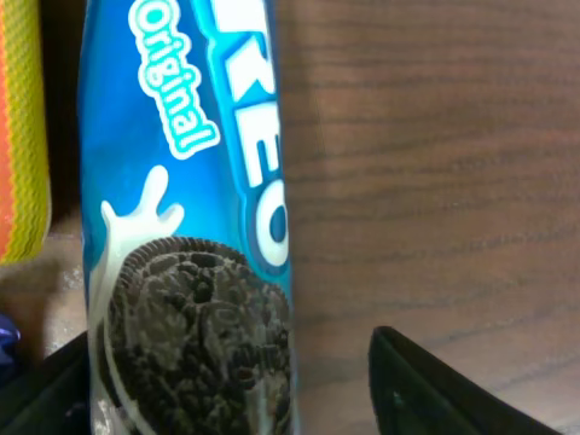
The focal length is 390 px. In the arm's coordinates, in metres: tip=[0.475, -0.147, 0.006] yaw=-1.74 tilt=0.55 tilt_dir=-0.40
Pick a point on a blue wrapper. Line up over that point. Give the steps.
Blue wrapper: at (186, 264)
Spot straight below the gripper: (232, 359)
Offset right in the image ≈ -0.012 m
Offset up in the image ≈ 0.023 m
Image right, in the arm's axes = (cos(yaw), sin(yaw)) = (cos(-1.74), sin(-1.74)) = (-0.168, -0.986)
Image up, in the arm's axes = (-sin(yaw), cos(yaw)) = (0.986, -0.168)
Move = offset right × image right + offset up × image up = -0.012 × (-0.168, -0.986) + 0.023 × (0.986, -0.168) = (0.025, 0.008) m
New position = tip + move = (0.475, -0.147) + (0.025, 0.008) = (0.500, -0.139) m
Distance to move = √(0.025² + 0.008²) = 0.026 m
Lined up already (within 0.02 m)? 0.026 ≥ 0.02, so no
